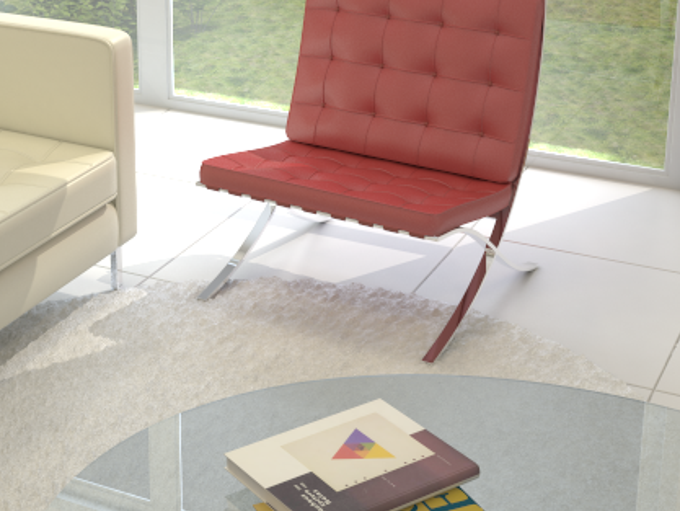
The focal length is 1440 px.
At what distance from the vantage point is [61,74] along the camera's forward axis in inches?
147

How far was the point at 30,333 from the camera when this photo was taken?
3740mm

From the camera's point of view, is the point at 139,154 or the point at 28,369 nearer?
the point at 28,369

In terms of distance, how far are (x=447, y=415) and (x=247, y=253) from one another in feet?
5.03

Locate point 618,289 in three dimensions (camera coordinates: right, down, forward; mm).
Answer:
(760, 87, 4093)

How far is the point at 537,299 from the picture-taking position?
4023 millimetres

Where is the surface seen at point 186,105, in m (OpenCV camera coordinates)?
(-0.58, -0.56, 5.43)

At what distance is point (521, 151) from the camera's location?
392cm

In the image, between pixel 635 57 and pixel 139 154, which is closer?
pixel 635 57

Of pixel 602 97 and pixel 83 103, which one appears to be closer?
pixel 83 103

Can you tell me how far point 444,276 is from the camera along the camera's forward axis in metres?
4.14

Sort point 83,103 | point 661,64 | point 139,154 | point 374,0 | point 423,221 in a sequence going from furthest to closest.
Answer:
point 139,154, point 661,64, point 374,0, point 83,103, point 423,221

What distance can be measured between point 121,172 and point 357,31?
787mm

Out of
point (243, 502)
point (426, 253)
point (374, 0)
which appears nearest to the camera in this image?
point (243, 502)

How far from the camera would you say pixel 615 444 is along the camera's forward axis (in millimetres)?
2574

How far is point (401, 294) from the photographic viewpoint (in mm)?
4003

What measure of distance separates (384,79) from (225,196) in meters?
0.86

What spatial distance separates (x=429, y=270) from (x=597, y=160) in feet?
3.21

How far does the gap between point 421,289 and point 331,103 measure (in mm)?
576

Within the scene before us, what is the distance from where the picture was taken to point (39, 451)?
323 cm

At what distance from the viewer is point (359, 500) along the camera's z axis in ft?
7.54

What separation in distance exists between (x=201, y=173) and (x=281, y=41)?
149 cm

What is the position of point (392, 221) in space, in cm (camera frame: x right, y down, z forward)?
(13, -9, 356)
